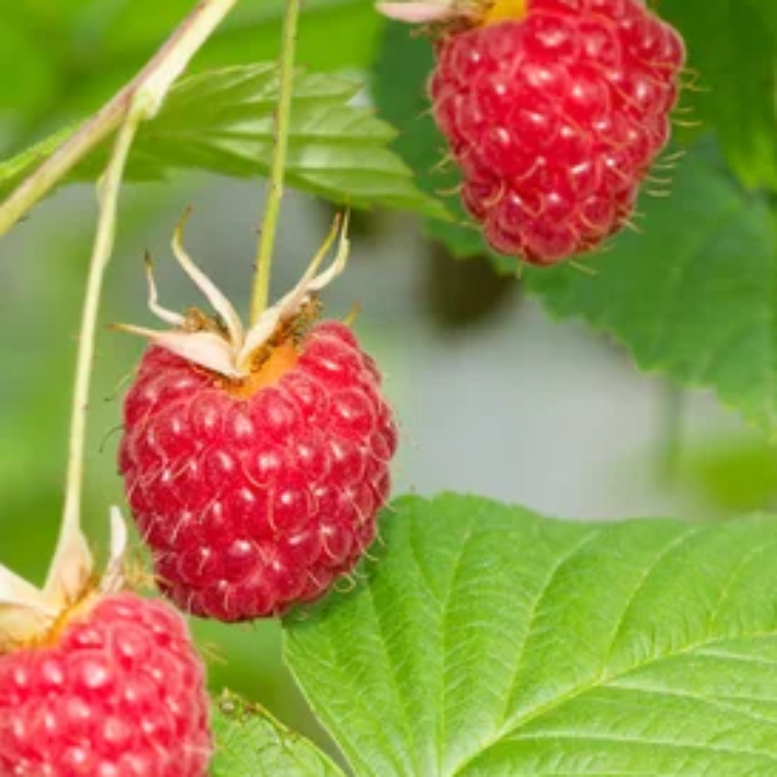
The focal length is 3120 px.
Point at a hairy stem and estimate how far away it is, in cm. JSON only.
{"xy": [86, 323], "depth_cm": 20.3}
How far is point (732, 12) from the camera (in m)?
0.255
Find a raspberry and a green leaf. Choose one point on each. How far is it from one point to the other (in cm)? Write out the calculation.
Raspberry: at (257, 473), depth ≈ 22.3 cm
Green leaf: at (636, 673), depth ≈ 24.5 cm
Offset across the image ≈ 3.3 cm
Depth offset = 24.5 - 22.3 = 2.2 cm
Distance = sqrt(offset across the image^2 + depth offset^2) = sqrt(3.3^2 + 2.2^2) = 4.0 cm
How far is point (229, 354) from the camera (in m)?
0.226
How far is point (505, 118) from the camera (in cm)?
22.6
